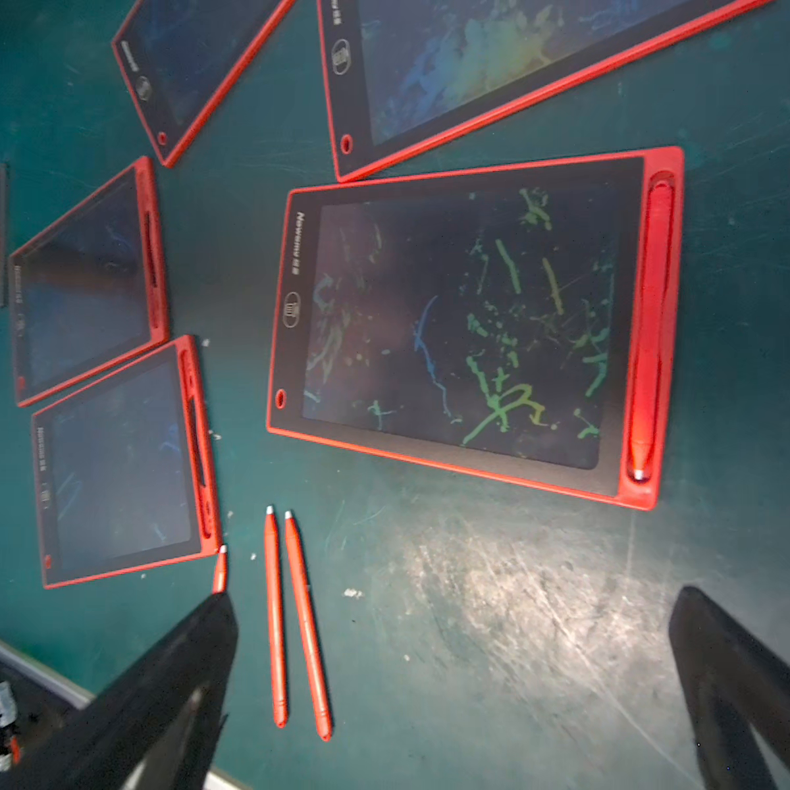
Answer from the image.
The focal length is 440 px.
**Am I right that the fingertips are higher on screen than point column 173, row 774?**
Yes.

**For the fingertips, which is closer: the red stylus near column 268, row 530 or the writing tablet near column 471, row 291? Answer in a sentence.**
I'd say the writing tablet.

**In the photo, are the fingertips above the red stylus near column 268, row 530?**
No.

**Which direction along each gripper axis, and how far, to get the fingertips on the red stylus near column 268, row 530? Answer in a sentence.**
It's 11.1 cm to the left, 12.0 cm down and 14.3 cm forward in the gripper's frame.

